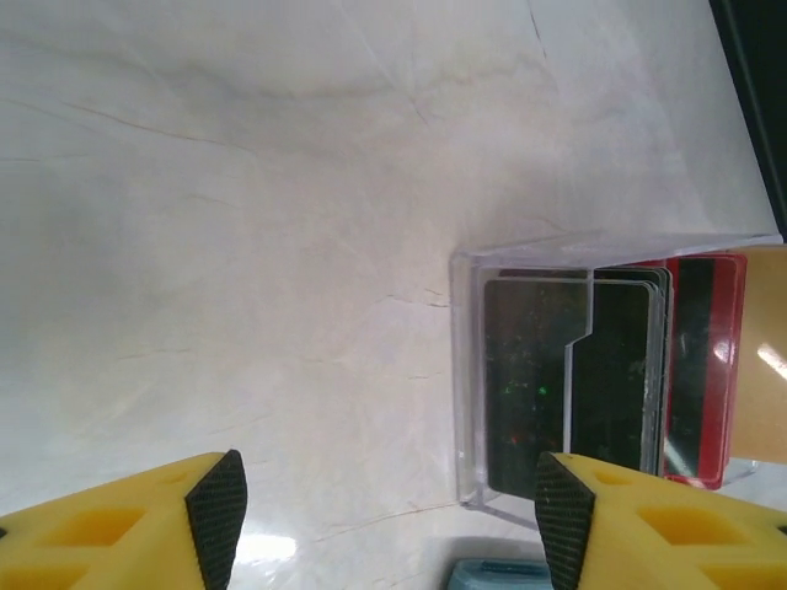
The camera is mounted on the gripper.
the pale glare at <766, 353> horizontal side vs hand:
right
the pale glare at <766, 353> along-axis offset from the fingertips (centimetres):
9.1
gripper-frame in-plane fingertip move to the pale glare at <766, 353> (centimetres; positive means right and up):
(14.9, -3.0)
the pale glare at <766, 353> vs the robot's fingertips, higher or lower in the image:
higher
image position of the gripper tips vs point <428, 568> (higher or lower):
higher
